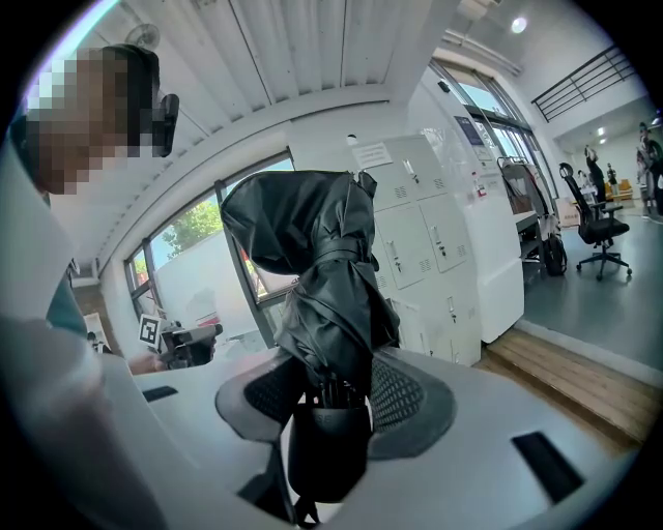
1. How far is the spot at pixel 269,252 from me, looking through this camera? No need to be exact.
4 inches
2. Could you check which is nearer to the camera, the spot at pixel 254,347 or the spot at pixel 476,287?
the spot at pixel 476,287
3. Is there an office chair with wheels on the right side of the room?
Yes, there is.
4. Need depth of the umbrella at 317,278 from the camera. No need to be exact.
4 inches
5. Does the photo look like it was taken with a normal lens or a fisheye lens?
A fisheye lens, with curved distortion and dark corners.
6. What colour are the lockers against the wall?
White
